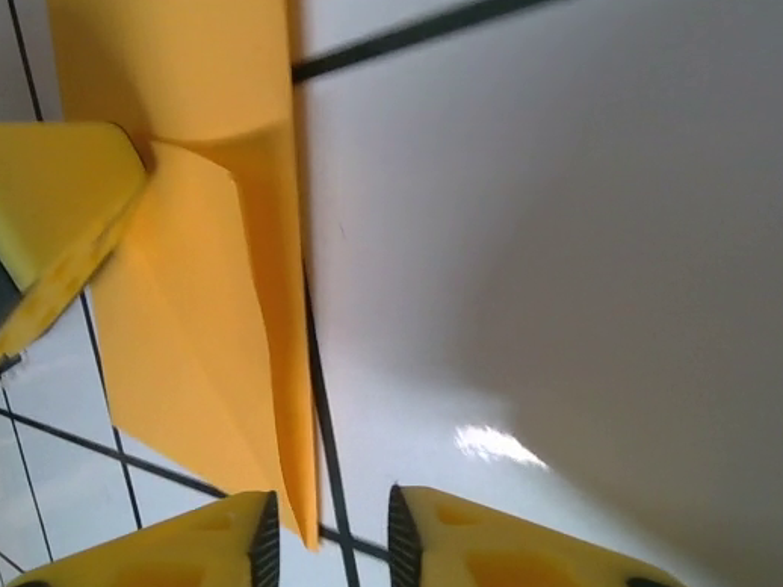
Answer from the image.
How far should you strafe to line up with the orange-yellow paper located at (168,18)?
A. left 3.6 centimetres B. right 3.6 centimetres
A. left 3.6 centimetres

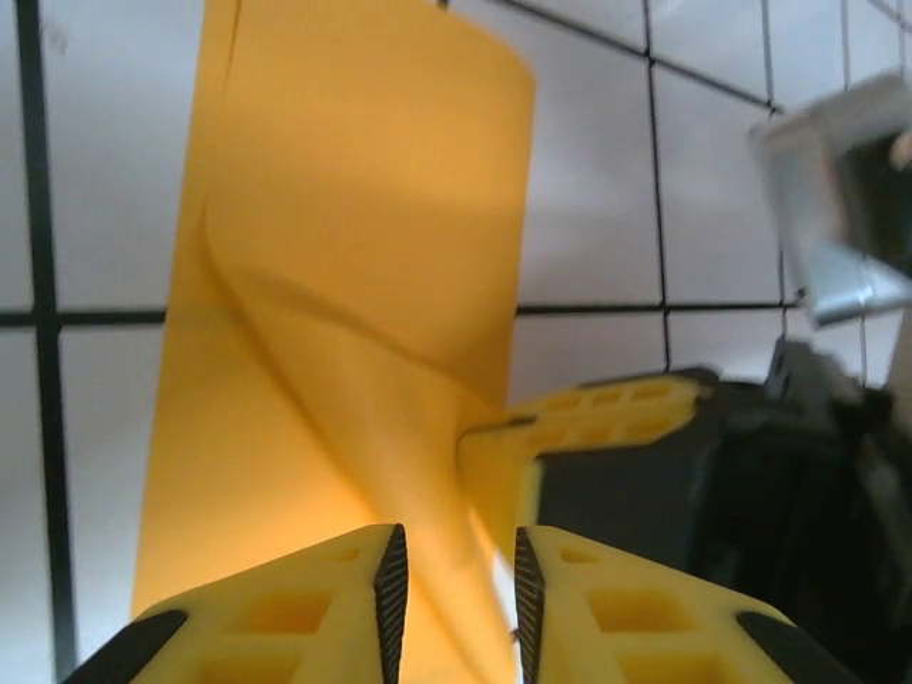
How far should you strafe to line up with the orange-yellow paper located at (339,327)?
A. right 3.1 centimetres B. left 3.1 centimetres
B. left 3.1 centimetres

